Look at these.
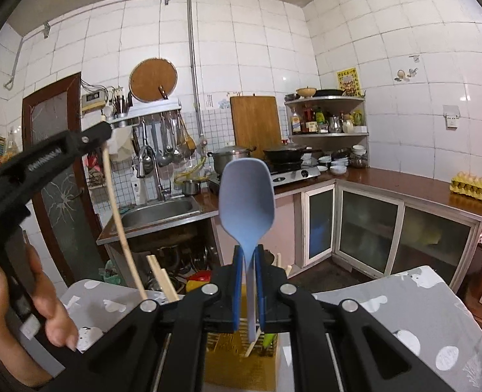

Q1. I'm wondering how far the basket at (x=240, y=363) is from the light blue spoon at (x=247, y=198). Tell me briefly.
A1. That's roughly 0.7 feet.

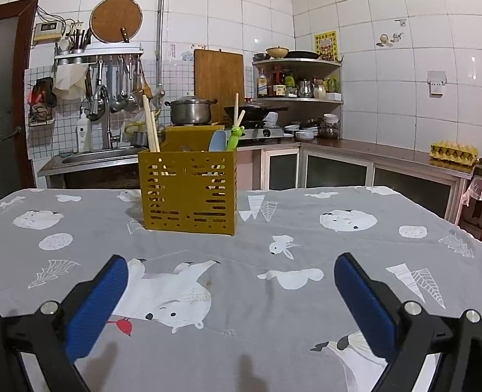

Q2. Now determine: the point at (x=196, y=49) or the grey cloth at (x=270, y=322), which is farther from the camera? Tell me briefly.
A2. Probably the point at (x=196, y=49).

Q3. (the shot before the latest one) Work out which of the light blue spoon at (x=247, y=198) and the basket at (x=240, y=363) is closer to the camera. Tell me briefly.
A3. The light blue spoon is closer to the camera.

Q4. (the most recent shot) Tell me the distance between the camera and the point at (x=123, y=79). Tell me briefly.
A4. About 4.5 feet.

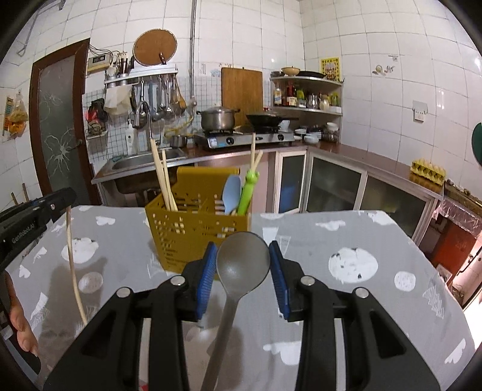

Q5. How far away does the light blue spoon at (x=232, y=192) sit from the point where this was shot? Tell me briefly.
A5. Looks like 1.0 feet.

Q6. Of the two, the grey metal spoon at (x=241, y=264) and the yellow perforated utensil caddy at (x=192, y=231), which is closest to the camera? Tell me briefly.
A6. Going with the grey metal spoon.

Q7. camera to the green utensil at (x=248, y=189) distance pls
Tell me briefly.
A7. Estimated at 0.9 feet.

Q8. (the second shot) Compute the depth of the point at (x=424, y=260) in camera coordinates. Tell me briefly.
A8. 0.9 feet or so.

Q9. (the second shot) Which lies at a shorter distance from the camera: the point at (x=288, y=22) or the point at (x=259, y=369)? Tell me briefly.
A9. I'd say the point at (x=259, y=369).

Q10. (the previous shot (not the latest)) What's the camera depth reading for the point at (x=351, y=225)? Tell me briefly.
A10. 1.3 feet, roughly.

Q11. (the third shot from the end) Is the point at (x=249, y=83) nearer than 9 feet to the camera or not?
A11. yes

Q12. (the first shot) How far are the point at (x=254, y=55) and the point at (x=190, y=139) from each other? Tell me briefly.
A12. Approximately 3.3 feet.

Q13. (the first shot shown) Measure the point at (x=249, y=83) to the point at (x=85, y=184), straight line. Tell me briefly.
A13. Roughly 5.1 feet.

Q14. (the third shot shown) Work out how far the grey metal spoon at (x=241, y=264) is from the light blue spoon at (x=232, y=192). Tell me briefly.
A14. Approximately 0.6 feet.

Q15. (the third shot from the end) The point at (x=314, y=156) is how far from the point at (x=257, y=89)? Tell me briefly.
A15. It comes to 2.7 feet.

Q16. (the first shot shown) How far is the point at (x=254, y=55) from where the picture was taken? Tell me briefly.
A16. About 4.9 feet from the camera.

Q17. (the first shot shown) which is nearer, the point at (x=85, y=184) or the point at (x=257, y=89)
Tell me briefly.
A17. The point at (x=85, y=184), by the look of it.

